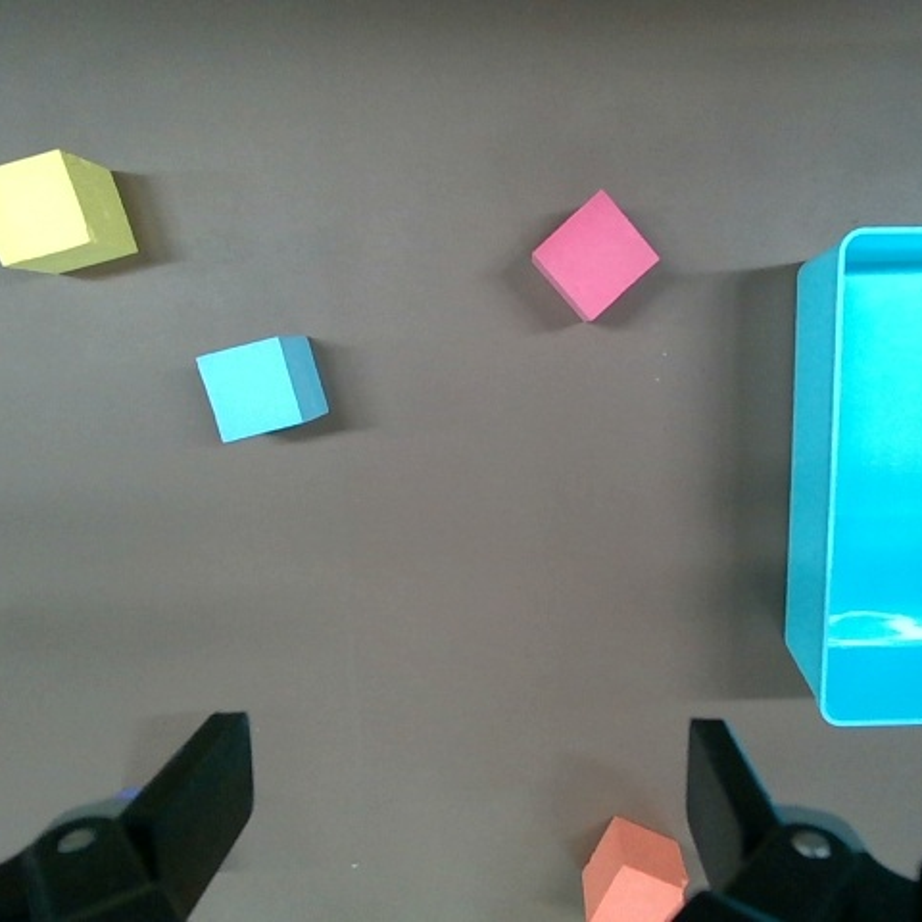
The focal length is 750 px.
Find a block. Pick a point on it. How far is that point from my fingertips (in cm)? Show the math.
Where the fingertips would meet: pixel (476, 734), depth: about 16.4 cm
Block: pixel (52, 210), depth: about 47.4 cm
Forward = object depth - fingertip depth = 47.4 - 16.4 = 31.0 cm
Right of the fingertips: about -29.4 cm
Down from the fingertips: about -22.3 cm
Distance = sqrt(forward^2 + right^2 + down^2) = sqrt(31.0^2 + (-29.4)^2 + (-22.3)^2) = 48.2 cm
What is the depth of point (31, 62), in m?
0.520
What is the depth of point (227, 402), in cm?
49.6
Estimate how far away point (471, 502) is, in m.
0.572
